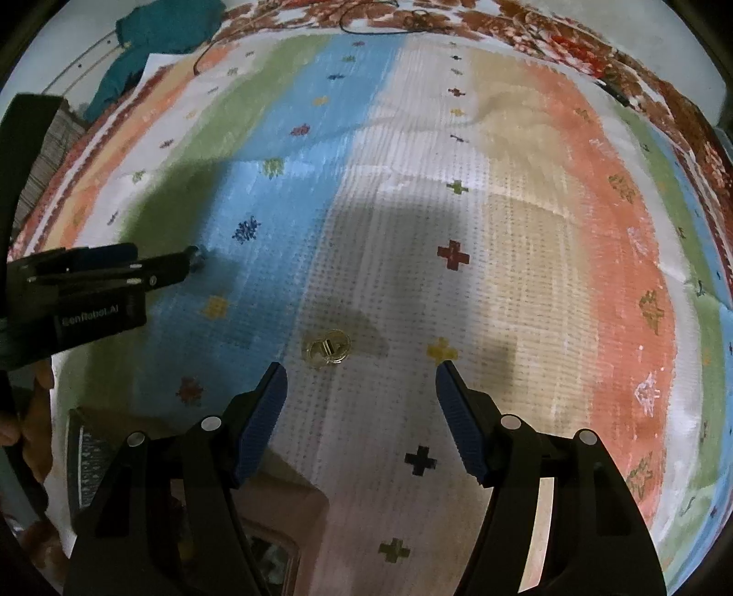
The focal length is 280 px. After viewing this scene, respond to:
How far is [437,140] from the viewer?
200 mm

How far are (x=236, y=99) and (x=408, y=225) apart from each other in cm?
29.2

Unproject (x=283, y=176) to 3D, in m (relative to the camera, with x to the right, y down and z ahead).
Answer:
(-0.064, -0.096, 0.199)

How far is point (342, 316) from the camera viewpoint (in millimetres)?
156

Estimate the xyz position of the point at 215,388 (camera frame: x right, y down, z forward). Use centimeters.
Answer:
(-9.2, 5.4, 14.8)

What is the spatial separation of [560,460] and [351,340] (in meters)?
0.117

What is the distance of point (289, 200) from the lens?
190 millimetres

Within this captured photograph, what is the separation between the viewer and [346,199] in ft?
0.604

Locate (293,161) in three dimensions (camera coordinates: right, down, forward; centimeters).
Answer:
(-5.9, -11.2, 20.3)

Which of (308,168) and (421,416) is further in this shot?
(308,168)

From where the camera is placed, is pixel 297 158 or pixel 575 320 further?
pixel 297 158

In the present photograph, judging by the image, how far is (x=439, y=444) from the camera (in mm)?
127

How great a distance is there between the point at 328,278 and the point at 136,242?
0.189 metres

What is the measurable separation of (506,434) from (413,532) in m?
0.094

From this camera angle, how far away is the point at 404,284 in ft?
0.522

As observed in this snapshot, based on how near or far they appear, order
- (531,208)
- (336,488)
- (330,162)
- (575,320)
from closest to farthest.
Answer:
1. (336,488)
2. (575,320)
3. (531,208)
4. (330,162)

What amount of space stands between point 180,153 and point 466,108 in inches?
12.03

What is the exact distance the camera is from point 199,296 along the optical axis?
0.553 ft

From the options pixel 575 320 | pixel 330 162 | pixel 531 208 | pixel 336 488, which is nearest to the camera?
pixel 336 488

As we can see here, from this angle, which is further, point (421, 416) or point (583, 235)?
point (583, 235)

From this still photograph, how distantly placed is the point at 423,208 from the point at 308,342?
0.111 meters

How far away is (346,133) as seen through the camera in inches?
8.29

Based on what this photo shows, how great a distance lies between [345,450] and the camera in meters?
0.132
